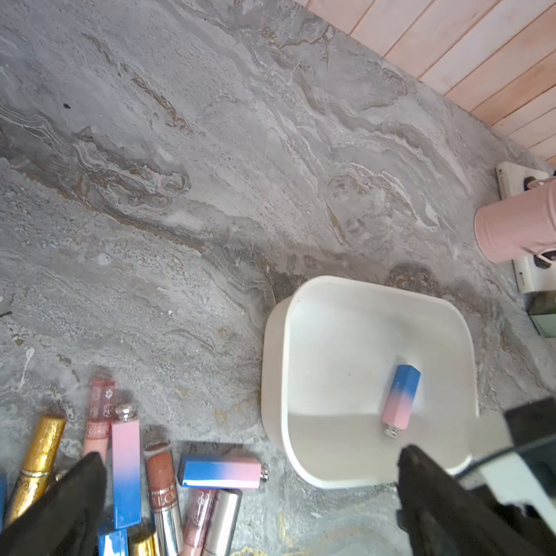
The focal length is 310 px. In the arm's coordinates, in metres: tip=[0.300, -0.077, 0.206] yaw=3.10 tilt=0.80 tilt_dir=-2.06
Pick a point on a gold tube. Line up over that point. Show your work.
Gold tube: at (30, 487)
Where the gripper would land: (160, 398)
Error right in the picture ~ -0.084 m
Error up in the picture ~ -0.050 m
Picture right, in the arm's axes = (cos(yaw), sin(yaw)) = (cos(3.10), sin(3.10)) = (-0.999, 0.042)
Picture up, in the arm's axes = (-sin(yaw), cos(yaw)) = (-0.042, -0.999)
Move = error right * picture right + error up * picture up = -0.084 * (-0.999, 0.042) + (-0.050) * (-0.042, -0.999) = (0.086, 0.046) m
Goal = tip + move = (0.300, -0.077) + (0.086, 0.046) = (0.386, -0.031) m
Length of the move = sqrt(0.086**2 + 0.046**2) = 0.098 m
Lined up to begin with (within 0.02 m)? 0.098 >= 0.02, so no
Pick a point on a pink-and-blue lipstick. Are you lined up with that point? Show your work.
Pink-and-blue lipstick: at (397, 408)
Where the gripper would land: (160, 398)
Error right in the picture ~ 0.253 m
Error up in the picture ~ -0.018 m
Picture right, in the arm's axes = (cos(yaw), sin(yaw)) = (cos(3.10), sin(3.10)) = (-0.999, 0.042)
Picture up, in the arm's axes = (-sin(yaw), cos(yaw)) = (-0.042, -0.999)
Move = error right * picture right + error up * picture up = 0.253 * (-0.999, 0.042) + (-0.018) * (-0.042, -0.999) = (-0.252, 0.029) m
Goal = tip + move = (0.300, -0.077) + (-0.252, 0.029) = (0.048, -0.048) m
Length of the move = sqrt((-0.252)**2 + 0.029**2) = 0.254 m
Lined up (within 0.02 m)? 0.254 >= 0.02, so no
